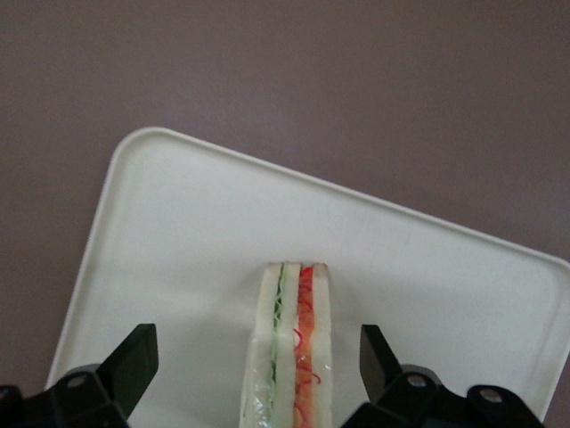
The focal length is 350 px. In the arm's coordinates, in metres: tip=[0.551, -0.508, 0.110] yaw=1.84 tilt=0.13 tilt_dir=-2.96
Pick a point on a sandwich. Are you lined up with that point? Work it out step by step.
Sandwich: pixel (291, 352)
Going straight down, the gripper lands at: (267, 293)
Gap right in the image ≈ 0.015 m
Gap up in the image ≈ -0.025 m
Image right, in the arm's axes = (cos(yaw), sin(yaw)) = (cos(1.84), sin(1.84)) = (-0.266, 0.964)
Image up, in the arm's axes = (-sin(yaw), cos(yaw)) = (-0.964, -0.266)
Move = gap right × image right + gap up × image up = 0.015 × (-0.266, 0.964) + (-0.025) × (-0.964, -0.266) = (0.020, 0.021) m
Goal = tip + move = (0.551, -0.508) + (0.020, 0.021) = (0.571, -0.487) m
Length of the move = √(0.020² + 0.021²) = 0.029 m
Lined up (within 0.02 m)? 0.029 ≥ 0.02, so no
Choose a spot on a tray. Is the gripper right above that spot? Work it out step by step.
Tray: pixel (169, 232)
Going straight down, the gripper lands at: (267, 293)
Gap right in the image ≈ -0.076 m
Gap up in the image ≈ 0.039 m
Image right, in the arm's axes = (cos(yaw), sin(yaw)) = (cos(1.84), sin(1.84)) = (-0.266, 0.964)
Image up, in the arm's axes = (-sin(yaw), cos(yaw)) = (-0.964, -0.266)
Move = gap right × image right + gap up × image up = -0.076 × (-0.266, 0.964) + 0.039 × (-0.964, -0.266) = (-0.017, -0.084) m
Goal = tip + move = (0.551, -0.508) + (-0.017, -0.084) = (0.534, -0.592) m
Length of the move = √((-0.017)² + (-0.084)²) = 0.086 m
Lined up (within 0.02 m)? 0.086 ≥ 0.02, so no
